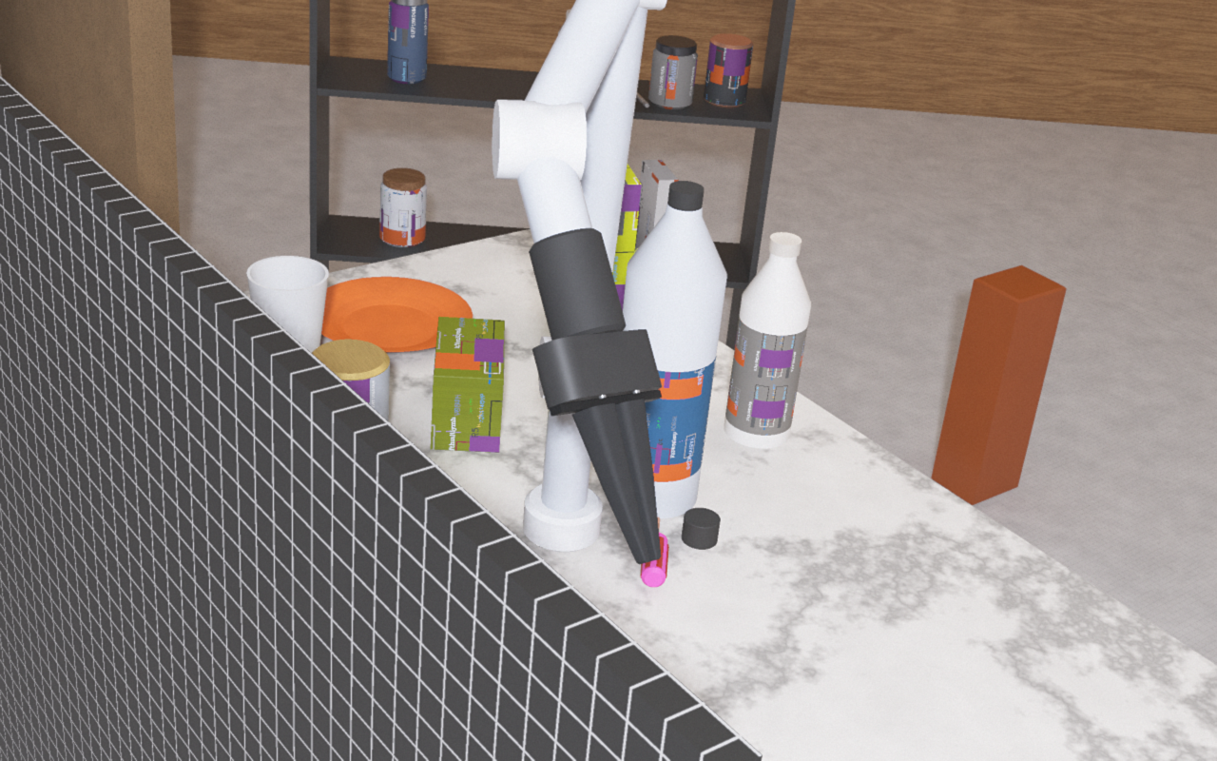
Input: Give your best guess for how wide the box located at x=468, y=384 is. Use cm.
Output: 7 cm
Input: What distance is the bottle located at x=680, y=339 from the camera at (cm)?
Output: 143 cm
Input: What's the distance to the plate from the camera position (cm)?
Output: 183 cm
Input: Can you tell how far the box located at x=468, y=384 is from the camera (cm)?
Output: 156 cm
